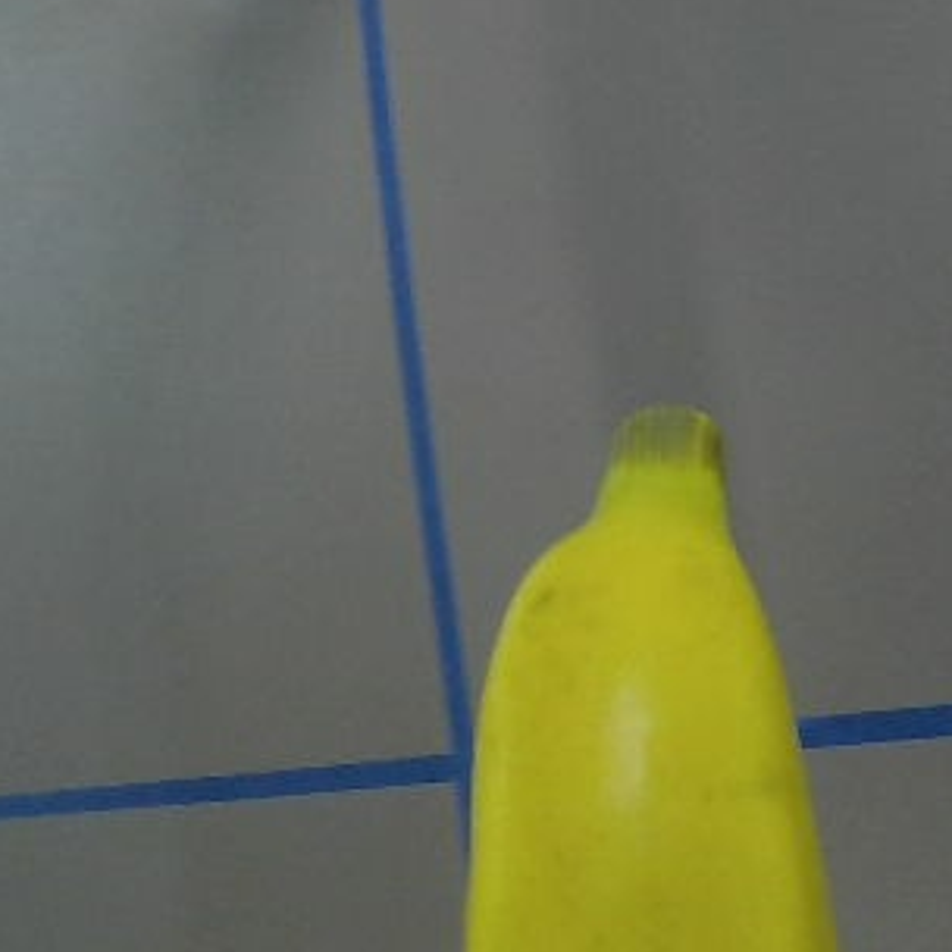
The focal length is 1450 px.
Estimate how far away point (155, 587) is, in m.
0.574
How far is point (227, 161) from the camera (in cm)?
59.8
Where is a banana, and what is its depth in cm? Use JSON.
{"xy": [649, 928], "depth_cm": 13.2}
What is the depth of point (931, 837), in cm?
45.2
